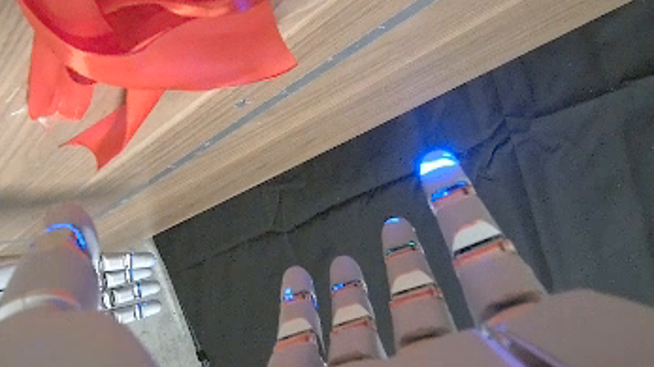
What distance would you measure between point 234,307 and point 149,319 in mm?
220

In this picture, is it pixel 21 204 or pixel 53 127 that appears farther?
pixel 21 204

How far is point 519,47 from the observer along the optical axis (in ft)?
1.76

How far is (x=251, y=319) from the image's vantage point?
89.1 cm

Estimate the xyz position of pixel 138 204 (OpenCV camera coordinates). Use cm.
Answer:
(-27.4, 2.5, 57.0)

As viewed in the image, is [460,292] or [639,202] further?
[460,292]

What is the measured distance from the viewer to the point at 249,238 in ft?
2.84

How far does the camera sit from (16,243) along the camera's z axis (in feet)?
1.75

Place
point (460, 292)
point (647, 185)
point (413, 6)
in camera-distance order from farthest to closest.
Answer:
point (460, 292)
point (647, 185)
point (413, 6)

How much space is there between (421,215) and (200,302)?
0.55 meters

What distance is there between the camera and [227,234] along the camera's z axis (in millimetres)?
887

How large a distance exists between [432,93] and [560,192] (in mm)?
220

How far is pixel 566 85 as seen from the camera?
0.63 meters

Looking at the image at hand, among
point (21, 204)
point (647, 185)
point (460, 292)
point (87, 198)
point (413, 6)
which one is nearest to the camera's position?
point (413, 6)

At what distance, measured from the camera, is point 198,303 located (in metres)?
0.95

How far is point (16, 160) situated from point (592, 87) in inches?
25.58

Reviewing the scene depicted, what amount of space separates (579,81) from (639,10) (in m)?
0.08

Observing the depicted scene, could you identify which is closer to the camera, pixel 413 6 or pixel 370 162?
pixel 413 6

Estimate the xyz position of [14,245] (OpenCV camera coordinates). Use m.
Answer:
(-0.469, 0.080, 0.541)

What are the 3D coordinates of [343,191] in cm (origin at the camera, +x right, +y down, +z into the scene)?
(2.3, 1.6, 76.6)

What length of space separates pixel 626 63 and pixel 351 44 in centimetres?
40.3

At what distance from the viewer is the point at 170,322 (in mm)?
956

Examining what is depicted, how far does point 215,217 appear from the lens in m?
0.90
